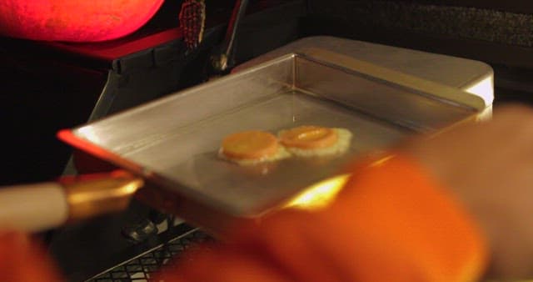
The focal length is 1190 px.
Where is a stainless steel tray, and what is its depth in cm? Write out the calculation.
Location: (270, 107)
Opposite edges: (67, 140), (476, 97)
Span in the image = sqrt((476 - 67)^2 + (140 - 97)^2) = 411 px
Physical span: about 36.7 cm
Depth = focal length * physical span / span in the image = 1190 * 36.7 / 411 = 106.3 cm
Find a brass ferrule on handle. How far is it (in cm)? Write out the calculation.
Location: (100, 194)
Opposite edges: (67, 203), (143, 183)
Span in the image = sqrt((143 - 67)^2 + (203 - 183)^2) = 79 px
Physical span: about 5.4 cm
Depth = focal length * physical span / span in the image = 1190 * 5.4 / 79 = 81.3 cm
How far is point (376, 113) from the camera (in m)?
1.09
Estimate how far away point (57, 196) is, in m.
0.80
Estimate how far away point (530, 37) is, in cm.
136.8
